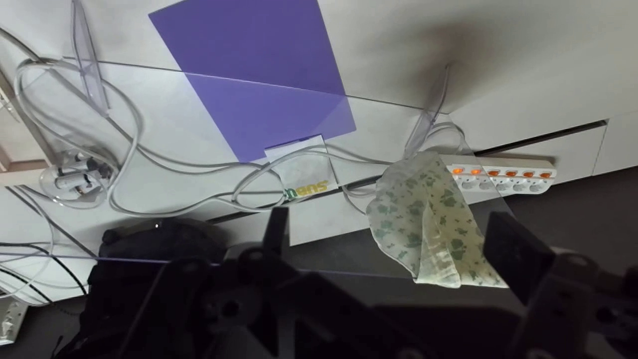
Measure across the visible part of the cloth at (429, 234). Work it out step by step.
Actual size ≈ 11.7 cm
Edges: (388, 255), (472, 213)
Size in the image = √((472 - 388)² + (255 - 213)²) = 94 px
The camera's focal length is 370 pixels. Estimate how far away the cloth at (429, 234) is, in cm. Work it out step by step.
Depth = focal length × actual size / size in the image = 370 × 11.7 / 94 = 46.1 cm
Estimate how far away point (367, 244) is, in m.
0.959
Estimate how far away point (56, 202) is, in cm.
78.1
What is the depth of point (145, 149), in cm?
74.6
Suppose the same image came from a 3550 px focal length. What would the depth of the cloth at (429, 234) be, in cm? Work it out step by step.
Depth = focal length × actual size / size in the image = 3550 × 11.7 / 94 = 441.9 cm
